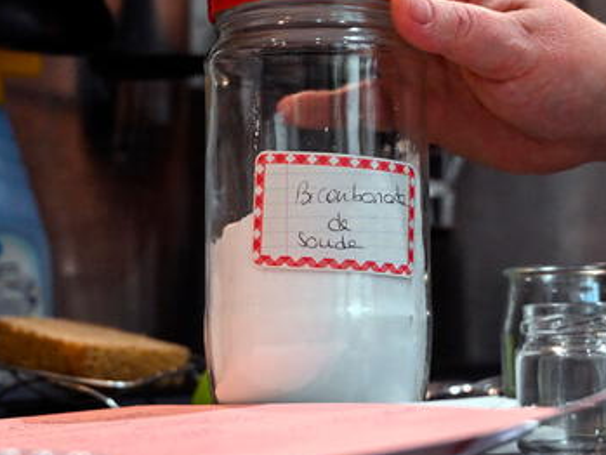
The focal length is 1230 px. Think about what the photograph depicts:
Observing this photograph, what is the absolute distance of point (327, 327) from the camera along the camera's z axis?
59 cm

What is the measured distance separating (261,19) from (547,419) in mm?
272

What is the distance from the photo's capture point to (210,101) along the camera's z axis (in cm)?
69

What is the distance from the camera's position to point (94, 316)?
1190 millimetres

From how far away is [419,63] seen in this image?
691mm

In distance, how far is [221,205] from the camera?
656 millimetres

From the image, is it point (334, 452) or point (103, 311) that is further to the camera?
point (103, 311)

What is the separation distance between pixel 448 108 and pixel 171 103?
1.51 ft

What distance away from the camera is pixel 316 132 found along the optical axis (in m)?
0.65

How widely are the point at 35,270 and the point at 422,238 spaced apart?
0.58 meters

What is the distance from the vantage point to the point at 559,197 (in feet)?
5.04

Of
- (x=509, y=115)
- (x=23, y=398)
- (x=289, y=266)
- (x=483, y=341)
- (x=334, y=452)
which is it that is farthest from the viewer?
(x=483, y=341)

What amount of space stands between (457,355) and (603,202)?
299 millimetres

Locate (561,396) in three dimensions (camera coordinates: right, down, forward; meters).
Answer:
(0.12, 0.08, 0.60)

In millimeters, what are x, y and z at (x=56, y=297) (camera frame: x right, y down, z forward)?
(-235, 67, 1162)

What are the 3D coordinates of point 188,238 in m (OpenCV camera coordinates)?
(-0.12, 0.01, 1.26)

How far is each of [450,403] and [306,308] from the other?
0.27ft

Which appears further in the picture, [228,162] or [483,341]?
[483,341]

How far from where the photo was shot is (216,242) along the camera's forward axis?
64 cm

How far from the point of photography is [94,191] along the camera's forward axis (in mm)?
1200

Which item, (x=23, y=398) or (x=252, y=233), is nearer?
(x=252, y=233)

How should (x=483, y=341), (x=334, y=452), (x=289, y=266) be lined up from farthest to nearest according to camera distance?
(x=483, y=341)
(x=289, y=266)
(x=334, y=452)

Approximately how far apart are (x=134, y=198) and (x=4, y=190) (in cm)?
16
